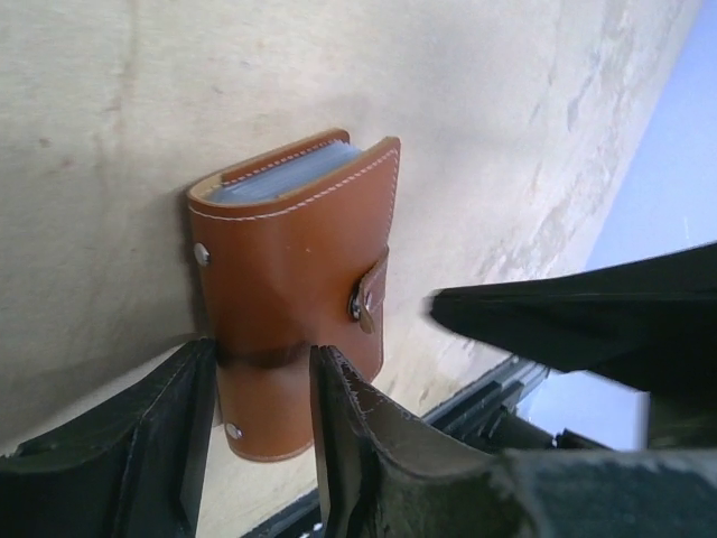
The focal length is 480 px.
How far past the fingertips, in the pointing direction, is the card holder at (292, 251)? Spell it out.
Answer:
one centimetre
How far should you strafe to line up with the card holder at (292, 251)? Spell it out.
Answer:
one centimetre right
